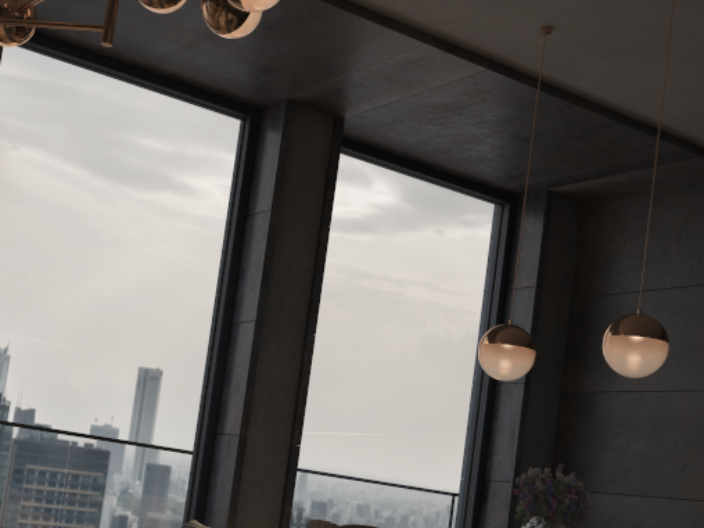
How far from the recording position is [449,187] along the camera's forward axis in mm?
7588

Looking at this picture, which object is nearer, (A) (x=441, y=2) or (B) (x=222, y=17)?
(B) (x=222, y=17)

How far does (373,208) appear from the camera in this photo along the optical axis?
7238 mm

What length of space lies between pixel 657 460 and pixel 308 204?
242 cm

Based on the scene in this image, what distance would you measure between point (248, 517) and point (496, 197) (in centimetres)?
270

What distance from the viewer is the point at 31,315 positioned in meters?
5.96

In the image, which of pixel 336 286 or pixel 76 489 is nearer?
pixel 76 489

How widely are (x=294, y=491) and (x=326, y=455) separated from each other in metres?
0.29

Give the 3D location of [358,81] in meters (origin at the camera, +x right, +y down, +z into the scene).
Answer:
(0.03, -0.90, 6.22)

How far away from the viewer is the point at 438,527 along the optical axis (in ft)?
23.9

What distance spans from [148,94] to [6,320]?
1.43 m

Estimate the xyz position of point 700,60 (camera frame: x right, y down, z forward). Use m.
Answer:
(1.53, -0.88, 5.60)

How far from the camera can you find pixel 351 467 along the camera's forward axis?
697 cm

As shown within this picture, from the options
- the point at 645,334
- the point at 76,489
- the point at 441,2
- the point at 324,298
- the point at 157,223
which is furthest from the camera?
the point at 324,298

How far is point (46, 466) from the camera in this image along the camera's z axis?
5.92 m

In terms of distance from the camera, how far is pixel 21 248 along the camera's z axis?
5.97m

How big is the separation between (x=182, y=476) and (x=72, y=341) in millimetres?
927

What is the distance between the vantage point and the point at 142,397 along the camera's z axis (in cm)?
626

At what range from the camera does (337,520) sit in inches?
271

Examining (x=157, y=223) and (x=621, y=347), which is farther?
(x=157, y=223)

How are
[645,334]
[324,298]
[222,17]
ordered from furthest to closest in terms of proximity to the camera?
1. [324,298]
2. [645,334]
3. [222,17]

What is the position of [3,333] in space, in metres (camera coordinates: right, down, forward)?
(-1.69, 0.33, 5.87)

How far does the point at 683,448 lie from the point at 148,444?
115 inches
